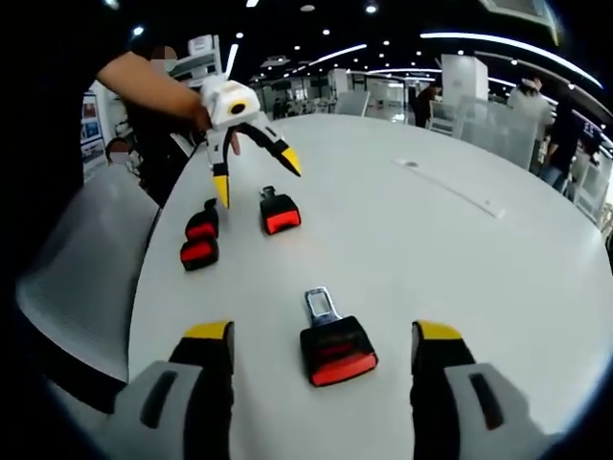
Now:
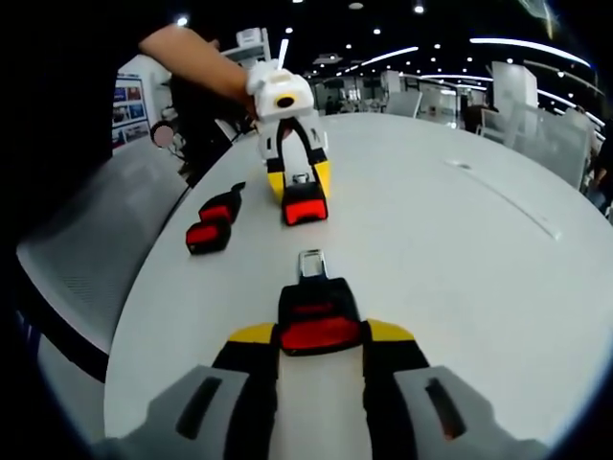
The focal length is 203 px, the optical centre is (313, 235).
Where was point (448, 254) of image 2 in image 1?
[404, 242]
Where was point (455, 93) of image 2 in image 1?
[403, 85]
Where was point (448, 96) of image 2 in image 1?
[396, 89]
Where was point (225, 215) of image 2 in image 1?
[211, 231]
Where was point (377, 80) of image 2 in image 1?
[324, 78]
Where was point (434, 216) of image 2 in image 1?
[389, 212]
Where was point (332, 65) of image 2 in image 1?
[280, 67]
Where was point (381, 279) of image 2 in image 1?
[354, 267]
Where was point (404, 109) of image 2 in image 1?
[353, 108]
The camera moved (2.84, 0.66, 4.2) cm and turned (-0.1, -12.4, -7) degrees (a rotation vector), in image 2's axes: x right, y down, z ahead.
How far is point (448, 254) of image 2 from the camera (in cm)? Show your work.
Match in image 1: (404, 242)
Lens distortion: too large to triangulate
Depth by eye ≈ 16.0 cm
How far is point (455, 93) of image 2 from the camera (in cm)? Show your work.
Match in image 1: (403, 85)
Lens distortion: too large to triangulate
Depth by eye ≈ 374.3 cm
